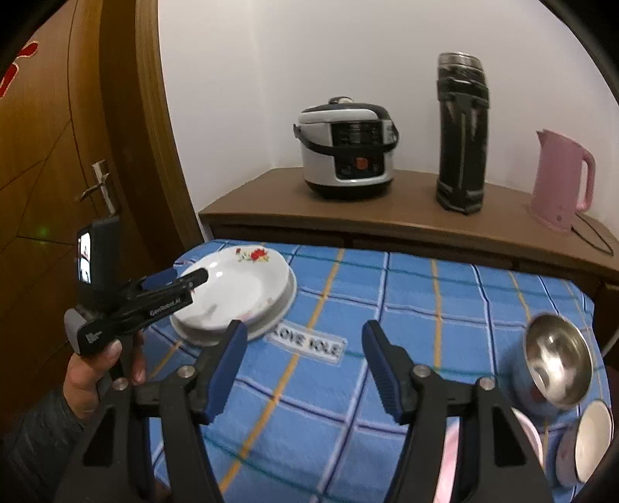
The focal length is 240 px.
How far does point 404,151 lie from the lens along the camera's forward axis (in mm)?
640

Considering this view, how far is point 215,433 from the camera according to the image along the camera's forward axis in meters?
0.18

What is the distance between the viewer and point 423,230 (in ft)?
1.21

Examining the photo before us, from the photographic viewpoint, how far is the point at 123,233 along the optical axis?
1.726 feet

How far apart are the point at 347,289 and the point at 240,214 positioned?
302 mm

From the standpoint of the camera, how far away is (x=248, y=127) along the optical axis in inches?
26.16

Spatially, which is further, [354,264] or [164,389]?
[354,264]

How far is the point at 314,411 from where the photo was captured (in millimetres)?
196

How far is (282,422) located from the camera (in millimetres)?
189

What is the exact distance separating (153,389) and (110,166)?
2.202 ft

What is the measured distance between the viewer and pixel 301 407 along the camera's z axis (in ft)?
0.66

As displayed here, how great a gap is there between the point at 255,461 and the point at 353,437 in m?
0.09

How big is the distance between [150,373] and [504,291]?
1.716 ft

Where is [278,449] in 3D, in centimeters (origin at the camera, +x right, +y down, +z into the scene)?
(-2.2, 16.9, 16.5)

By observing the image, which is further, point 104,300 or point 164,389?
point 104,300

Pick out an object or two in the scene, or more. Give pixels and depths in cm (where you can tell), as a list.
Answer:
- brown wooden door [58, 163]
- white wall [240, 97]: 58.7 cm
- rice cooker [346, 149]: 40.6 cm
- pink kettle [561, 180]
- low wooden sideboard [406, 228]: 37.8 cm
- metal handle [105, 189]: 44.4 cm

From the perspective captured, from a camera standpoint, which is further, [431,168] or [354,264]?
[431,168]

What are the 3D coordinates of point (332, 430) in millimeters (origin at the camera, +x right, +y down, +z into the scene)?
(28, 154, 178)
